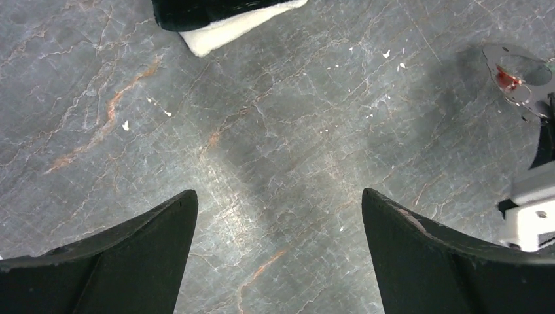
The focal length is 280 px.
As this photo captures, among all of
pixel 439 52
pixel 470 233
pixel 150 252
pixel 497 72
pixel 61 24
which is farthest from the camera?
pixel 470 233

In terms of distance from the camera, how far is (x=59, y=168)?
30.5 centimetres

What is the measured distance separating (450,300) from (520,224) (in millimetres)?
207

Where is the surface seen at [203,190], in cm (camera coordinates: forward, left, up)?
(33.4, 9.3, -3.9)

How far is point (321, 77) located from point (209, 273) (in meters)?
0.277

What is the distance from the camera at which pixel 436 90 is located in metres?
0.361

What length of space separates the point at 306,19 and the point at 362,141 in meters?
0.159

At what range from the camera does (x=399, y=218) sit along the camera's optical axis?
3.97 inches

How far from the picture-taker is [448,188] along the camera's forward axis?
1.272ft

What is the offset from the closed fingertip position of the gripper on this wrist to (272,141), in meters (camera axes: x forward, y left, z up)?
(0.188, 0.009, 0.038)

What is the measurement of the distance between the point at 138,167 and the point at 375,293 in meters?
0.354

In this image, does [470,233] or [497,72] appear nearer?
[497,72]

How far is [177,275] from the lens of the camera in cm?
12.0

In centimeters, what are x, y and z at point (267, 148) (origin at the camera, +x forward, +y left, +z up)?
(33.8, 1.7, 1.2)

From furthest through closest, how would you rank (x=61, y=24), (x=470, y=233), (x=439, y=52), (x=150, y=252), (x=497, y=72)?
(x=470, y=233) > (x=439, y=52) > (x=497, y=72) > (x=61, y=24) > (x=150, y=252)

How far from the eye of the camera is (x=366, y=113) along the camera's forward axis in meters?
0.351

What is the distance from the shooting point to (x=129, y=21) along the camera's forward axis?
0.293 meters

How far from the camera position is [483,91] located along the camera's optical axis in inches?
14.64

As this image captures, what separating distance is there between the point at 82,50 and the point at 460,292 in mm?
364

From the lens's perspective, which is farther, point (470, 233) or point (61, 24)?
point (470, 233)

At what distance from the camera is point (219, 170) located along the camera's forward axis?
13.12 inches

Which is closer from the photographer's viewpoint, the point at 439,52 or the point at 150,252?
the point at 150,252

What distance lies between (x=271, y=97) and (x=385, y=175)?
178 millimetres

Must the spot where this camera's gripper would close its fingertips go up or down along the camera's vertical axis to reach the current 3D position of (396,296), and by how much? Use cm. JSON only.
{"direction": "down", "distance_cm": 3.3}

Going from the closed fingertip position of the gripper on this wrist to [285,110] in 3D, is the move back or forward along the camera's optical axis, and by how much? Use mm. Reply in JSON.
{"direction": "forward", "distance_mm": 185}

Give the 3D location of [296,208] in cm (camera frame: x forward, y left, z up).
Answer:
(35.6, -1.9, -6.4)

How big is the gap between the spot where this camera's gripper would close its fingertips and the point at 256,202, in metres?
0.203
